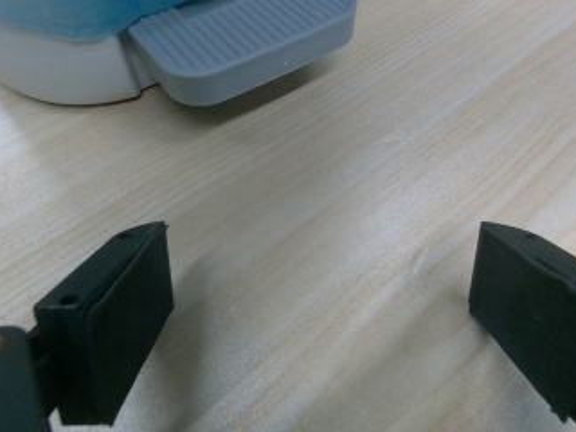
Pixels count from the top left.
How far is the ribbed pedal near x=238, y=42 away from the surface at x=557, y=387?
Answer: 11.3 centimeters
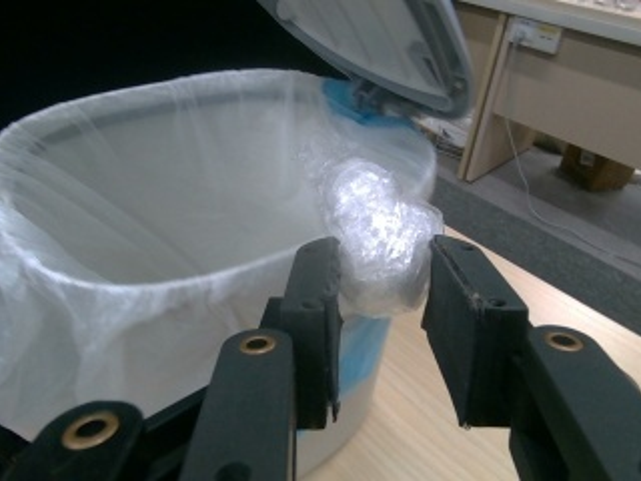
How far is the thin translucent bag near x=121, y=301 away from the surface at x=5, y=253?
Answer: 5.5 centimeters
